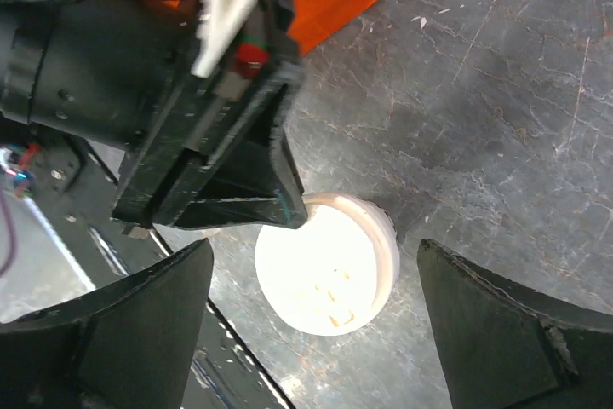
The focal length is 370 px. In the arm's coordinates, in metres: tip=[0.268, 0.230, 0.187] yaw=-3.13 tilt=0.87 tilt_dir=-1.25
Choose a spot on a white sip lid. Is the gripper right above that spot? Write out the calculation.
White sip lid: at (326, 263)
Spot straight below the gripper: (351, 229)
Error right in the picture ≈ -0.016 m
Error up in the picture ≈ -0.022 m
Picture right, in the arm's axes = (cos(yaw), sin(yaw)) = (cos(-3.13), sin(-3.13)) = (-1.000, -0.012)
Picture up, in the arm's axes = (-sin(yaw), cos(yaw)) = (0.012, -1.000)
Move = error right * picture right + error up * picture up = -0.016 * (-1.000, -0.012) + (-0.022) * (0.012, -1.000) = (0.016, 0.022) m
Goal = tip + move = (0.268, 0.230) + (0.016, 0.022) = (0.284, 0.252) m
Length of the move = sqrt(0.016^2 + 0.022^2) = 0.027 m
Lined up (within 0.02 m)? 0.027 >= 0.02, so no
